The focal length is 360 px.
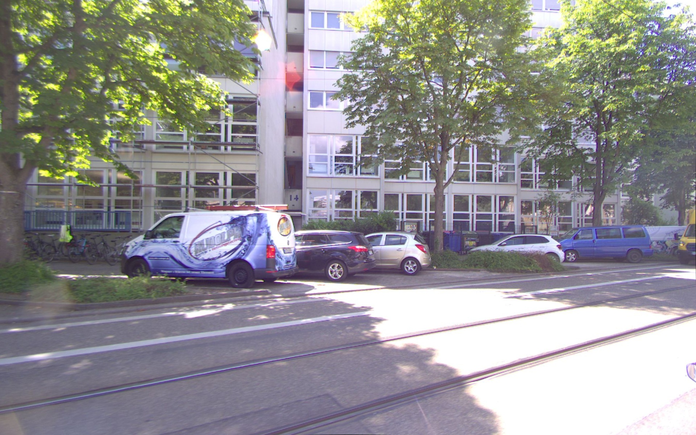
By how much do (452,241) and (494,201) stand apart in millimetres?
8367

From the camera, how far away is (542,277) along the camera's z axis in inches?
446

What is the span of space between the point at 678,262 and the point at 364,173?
1741 cm

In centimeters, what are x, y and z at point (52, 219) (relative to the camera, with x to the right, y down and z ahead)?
(-1288, -1, 1540)

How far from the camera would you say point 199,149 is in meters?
17.7

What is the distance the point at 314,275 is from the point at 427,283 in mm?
3615

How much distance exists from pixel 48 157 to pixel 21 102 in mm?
3156

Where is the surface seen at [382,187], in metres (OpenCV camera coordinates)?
(2.41, -2.39, 26.97)

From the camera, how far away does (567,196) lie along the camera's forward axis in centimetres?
3225

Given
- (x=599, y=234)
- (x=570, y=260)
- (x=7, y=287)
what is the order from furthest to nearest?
1. (x=599, y=234)
2. (x=570, y=260)
3. (x=7, y=287)

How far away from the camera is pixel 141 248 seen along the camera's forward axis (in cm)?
945

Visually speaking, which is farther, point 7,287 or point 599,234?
point 599,234

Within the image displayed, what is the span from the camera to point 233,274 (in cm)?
891

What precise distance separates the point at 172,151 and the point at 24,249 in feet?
32.2

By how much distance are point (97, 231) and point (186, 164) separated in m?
4.73

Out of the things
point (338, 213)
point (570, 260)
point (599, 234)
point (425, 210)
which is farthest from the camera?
point (425, 210)

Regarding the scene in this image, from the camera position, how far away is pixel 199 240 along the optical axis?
9119mm

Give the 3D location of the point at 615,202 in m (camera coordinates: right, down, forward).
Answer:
(25.44, -1.64, 34.25)

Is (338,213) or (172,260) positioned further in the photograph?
(338,213)

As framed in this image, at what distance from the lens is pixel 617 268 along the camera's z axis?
14.1 meters

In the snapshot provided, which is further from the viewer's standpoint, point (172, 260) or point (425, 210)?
point (425, 210)

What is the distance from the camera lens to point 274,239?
8996 mm

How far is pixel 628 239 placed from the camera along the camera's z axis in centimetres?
1866
